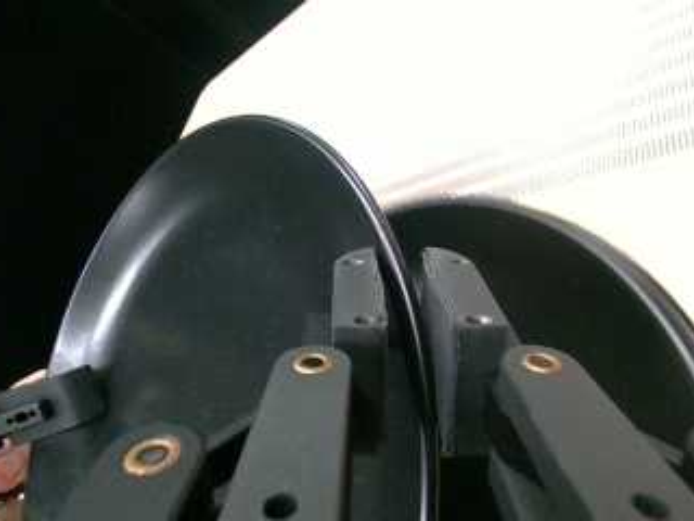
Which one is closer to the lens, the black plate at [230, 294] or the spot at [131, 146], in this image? black plate at [230, 294]
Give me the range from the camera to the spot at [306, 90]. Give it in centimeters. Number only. 43.5
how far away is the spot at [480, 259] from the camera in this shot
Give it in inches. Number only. 6.7
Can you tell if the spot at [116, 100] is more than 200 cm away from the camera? no
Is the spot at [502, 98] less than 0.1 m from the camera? no
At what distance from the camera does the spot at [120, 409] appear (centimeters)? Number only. 21.6
